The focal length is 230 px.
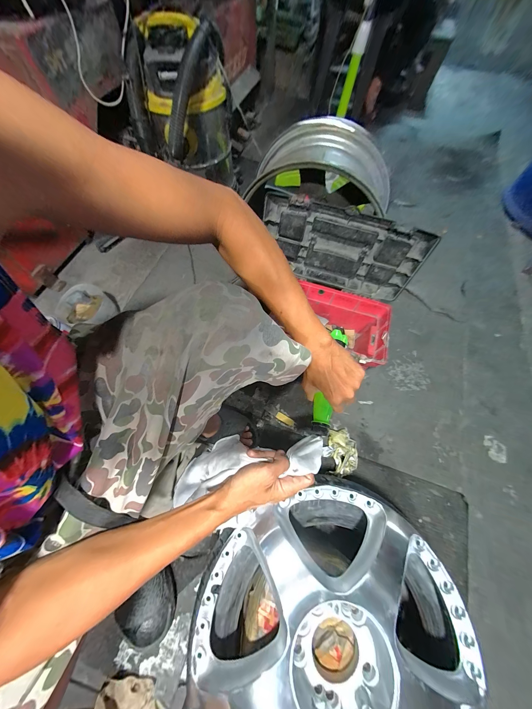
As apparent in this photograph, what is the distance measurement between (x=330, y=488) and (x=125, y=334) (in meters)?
0.437

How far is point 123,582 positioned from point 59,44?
119.0 cm

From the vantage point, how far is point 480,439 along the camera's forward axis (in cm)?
69.0

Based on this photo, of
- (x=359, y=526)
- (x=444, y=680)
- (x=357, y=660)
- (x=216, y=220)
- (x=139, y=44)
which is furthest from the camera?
(x=139, y=44)

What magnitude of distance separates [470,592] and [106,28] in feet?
6.242

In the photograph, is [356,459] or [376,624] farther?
[356,459]

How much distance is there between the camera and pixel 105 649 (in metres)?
0.473

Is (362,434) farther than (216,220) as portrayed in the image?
Yes

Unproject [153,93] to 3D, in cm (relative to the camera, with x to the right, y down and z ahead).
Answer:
(-34.7, -80.5, 69.4)

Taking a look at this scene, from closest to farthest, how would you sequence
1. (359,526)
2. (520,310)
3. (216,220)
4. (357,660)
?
(216,220) → (357,660) → (359,526) → (520,310)

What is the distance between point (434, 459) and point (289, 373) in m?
0.677

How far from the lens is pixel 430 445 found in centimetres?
68.0

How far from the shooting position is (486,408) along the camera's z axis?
0.725 metres

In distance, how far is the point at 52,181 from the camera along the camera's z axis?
16.7 centimetres

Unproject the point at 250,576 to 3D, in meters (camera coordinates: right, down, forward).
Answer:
(-0.030, 0.431, 0.436)

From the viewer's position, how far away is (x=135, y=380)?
0.826ft

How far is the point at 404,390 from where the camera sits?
2.449 ft

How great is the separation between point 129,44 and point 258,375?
1038 mm

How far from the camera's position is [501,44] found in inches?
54.77

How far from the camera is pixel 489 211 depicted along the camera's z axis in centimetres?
110.8

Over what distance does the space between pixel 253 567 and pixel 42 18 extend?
53.64 inches

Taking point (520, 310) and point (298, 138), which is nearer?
point (298, 138)

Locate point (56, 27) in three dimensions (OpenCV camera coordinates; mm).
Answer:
(-537, -836, 575)
